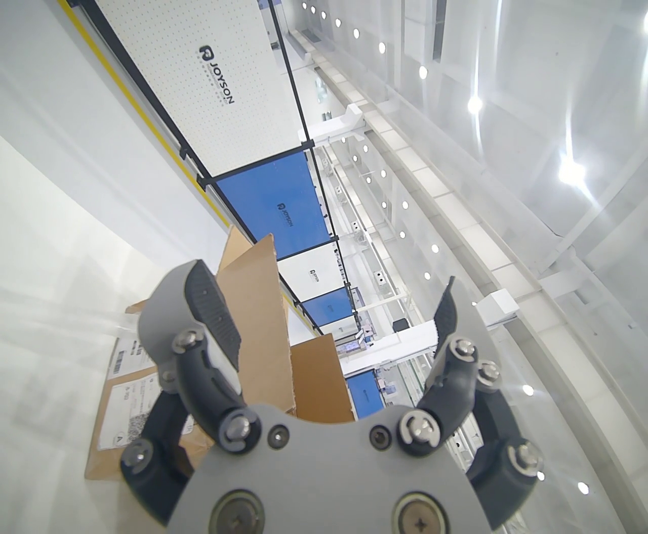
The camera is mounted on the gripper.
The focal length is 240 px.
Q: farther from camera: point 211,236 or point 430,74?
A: point 430,74
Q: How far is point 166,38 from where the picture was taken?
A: 1.49m
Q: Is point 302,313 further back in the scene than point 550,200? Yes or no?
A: no
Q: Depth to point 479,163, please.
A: 7.80m
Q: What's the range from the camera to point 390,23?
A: 8.38m
